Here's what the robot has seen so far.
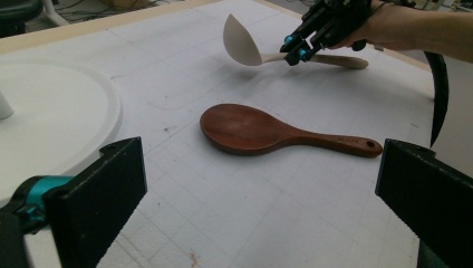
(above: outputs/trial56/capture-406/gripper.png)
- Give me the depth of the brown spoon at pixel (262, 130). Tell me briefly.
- The brown spoon at pixel (262, 130) sits about 10.7 inches away.
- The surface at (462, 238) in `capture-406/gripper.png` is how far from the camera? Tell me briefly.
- It's 2.4 inches away.
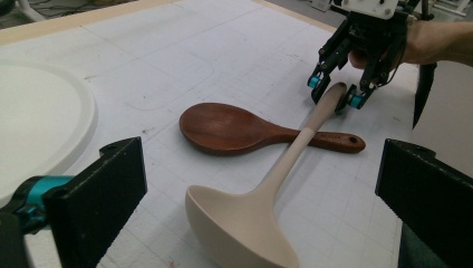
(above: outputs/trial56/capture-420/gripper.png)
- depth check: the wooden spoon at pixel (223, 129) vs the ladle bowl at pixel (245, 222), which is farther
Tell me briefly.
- That's the wooden spoon.
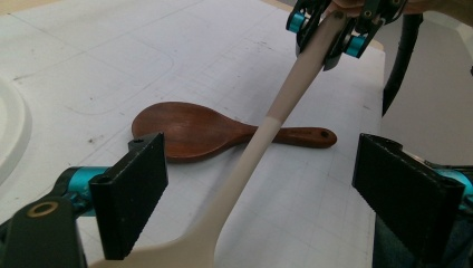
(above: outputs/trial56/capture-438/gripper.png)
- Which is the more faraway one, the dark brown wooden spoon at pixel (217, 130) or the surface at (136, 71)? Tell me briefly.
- The surface at (136, 71) is deeper.
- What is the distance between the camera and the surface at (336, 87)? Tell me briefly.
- The depth is 14.4 inches.
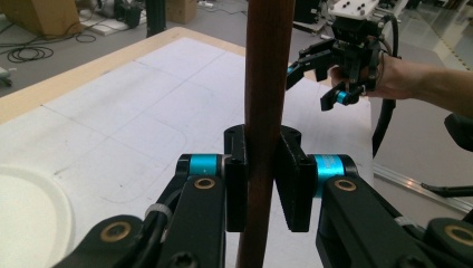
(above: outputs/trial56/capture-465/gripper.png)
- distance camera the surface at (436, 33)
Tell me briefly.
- Approximately 160.2 inches.
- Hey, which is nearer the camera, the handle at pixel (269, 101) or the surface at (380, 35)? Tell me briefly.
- Going with the handle at pixel (269, 101).
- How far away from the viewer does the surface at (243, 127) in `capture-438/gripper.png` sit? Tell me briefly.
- The surface at (243, 127) in `capture-438/gripper.png` sits about 9.8 inches away.
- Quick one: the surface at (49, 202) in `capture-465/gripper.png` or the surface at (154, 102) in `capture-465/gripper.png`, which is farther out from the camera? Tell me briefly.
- the surface at (154, 102) in `capture-465/gripper.png`
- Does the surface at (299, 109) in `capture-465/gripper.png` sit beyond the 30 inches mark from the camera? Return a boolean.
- False
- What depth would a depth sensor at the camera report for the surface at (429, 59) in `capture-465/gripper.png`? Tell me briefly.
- Approximately 118.2 inches.
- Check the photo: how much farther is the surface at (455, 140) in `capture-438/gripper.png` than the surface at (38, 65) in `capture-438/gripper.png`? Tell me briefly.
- Close to 48.3 inches.
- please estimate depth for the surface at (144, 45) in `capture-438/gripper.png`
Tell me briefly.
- Its depth is about 13.2 inches.
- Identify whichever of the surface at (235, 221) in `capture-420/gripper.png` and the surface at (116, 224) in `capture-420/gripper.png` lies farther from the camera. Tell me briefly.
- The surface at (235, 221) in `capture-420/gripper.png` is farther.
